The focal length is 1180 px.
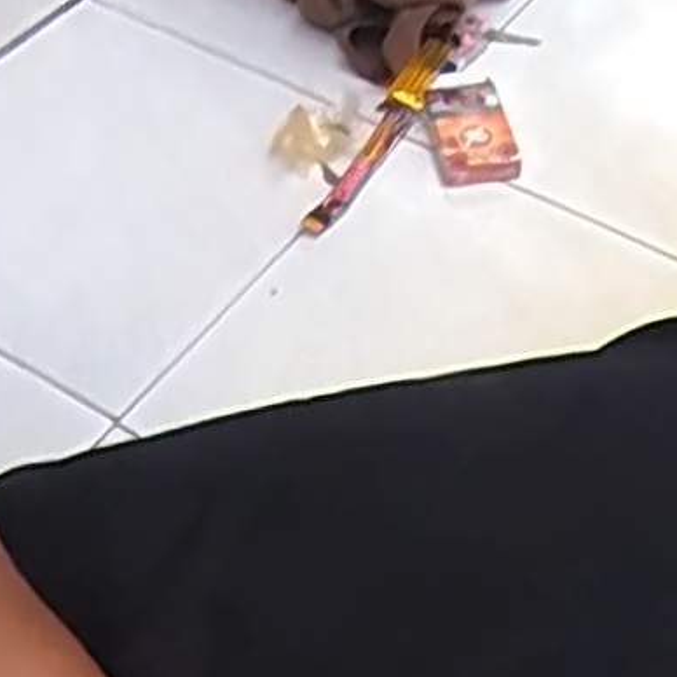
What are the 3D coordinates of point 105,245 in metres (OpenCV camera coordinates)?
(-0.151, -0.061, 0.787)

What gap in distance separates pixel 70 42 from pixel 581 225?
0.425 meters

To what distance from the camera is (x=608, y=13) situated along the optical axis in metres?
1.063

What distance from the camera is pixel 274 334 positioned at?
748 mm

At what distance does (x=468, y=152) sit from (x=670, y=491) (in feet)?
1.799

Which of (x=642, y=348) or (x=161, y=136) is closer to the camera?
(x=642, y=348)

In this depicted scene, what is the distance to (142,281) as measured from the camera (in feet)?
2.531

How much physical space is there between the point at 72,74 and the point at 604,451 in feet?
2.263

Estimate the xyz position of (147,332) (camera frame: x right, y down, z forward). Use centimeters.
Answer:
(-11.8, -0.4, 74.8)

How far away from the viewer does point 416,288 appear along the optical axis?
2.515 ft

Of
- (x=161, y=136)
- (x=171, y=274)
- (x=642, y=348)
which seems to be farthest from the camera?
(x=161, y=136)

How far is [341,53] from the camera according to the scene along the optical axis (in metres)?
0.913

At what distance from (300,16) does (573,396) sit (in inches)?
26.95

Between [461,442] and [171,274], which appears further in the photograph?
[171,274]

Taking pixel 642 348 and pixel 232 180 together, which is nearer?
pixel 642 348

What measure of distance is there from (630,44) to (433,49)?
0.265 meters

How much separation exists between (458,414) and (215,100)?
598mm

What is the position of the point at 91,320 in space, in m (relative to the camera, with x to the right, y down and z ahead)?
(-0.152, -0.011, 0.747)

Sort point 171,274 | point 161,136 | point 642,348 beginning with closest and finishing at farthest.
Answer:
1. point 642,348
2. point 171,274
3. point 161,136

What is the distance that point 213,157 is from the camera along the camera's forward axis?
0.842 metres

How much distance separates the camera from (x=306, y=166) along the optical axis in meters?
0.830

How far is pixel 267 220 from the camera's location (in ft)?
2.639

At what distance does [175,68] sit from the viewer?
912 millimetres
